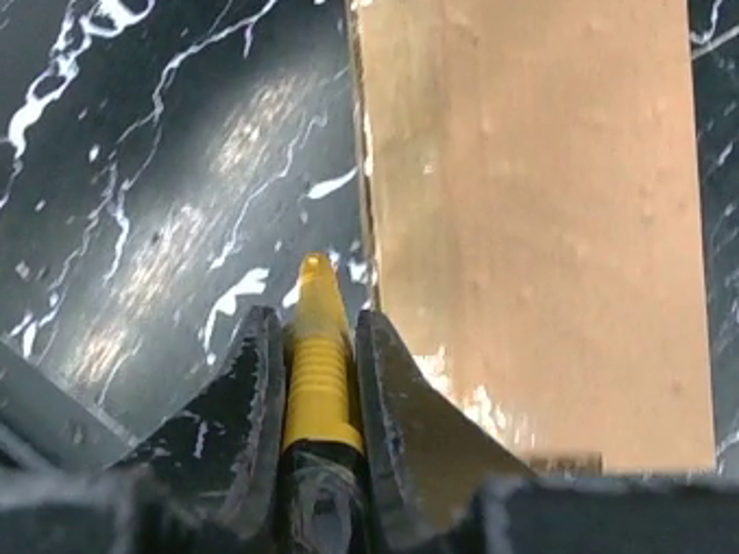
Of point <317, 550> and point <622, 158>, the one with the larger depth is point <622, 158>.
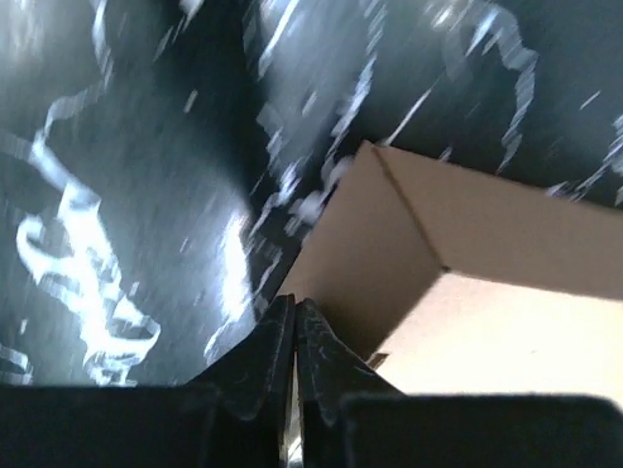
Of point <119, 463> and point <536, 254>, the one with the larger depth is point <536, 254>.
